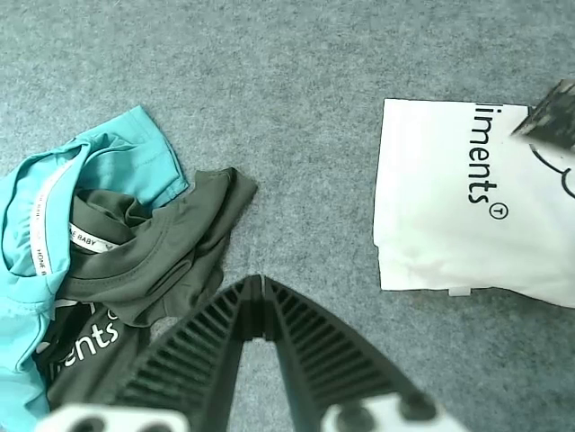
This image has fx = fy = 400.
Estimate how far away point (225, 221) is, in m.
0.314
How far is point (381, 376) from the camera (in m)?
0.087
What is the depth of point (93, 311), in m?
0.298
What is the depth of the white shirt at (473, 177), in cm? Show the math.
True size ≈ 13.8 cm
Edges: (473, 103), (473, 288)
Size in the image = 288 - 103 = 185 px
Distance = focal length × true size / size in the image = 400 × 13.8 / 185 = 29.8 cm
